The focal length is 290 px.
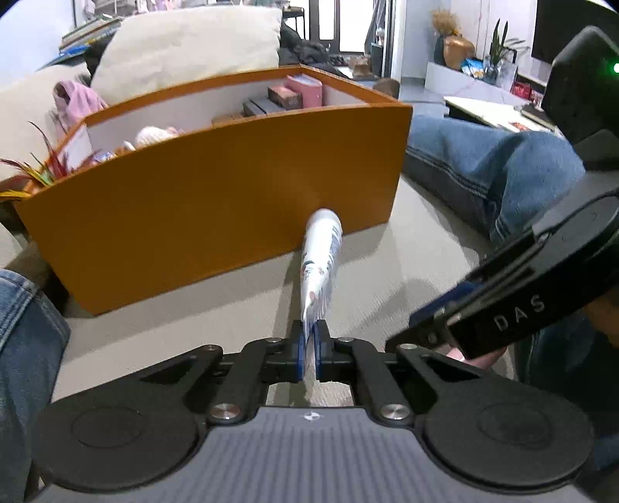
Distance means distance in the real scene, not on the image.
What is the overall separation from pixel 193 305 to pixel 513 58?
2794 millimetres

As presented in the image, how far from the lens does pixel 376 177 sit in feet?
0.771

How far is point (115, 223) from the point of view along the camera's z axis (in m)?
0.163

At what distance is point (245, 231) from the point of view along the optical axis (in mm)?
219

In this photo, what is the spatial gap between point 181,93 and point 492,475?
1.338 ft

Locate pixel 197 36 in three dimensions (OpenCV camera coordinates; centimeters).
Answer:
(-25.2, -48.8, 46.0)

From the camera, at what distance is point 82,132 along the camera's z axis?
0.796ft

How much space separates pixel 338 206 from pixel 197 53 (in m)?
0.507

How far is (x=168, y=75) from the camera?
434 mm

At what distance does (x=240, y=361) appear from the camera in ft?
0.278

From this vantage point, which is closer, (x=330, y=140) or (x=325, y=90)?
(x=330, y=140)

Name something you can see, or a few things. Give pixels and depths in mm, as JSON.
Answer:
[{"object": "orange box", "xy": [217, 201], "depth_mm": 191}, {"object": "pink book", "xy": [305, 90], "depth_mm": 296}]

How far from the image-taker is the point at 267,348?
3.84 inches

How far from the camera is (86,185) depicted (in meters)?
0.136

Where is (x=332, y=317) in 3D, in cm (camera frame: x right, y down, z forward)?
(1.5, 4.3, 20.9)

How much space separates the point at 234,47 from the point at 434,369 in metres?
0.657

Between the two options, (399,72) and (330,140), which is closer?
(330,140)

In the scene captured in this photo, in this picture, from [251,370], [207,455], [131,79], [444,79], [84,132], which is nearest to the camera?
[207,455]
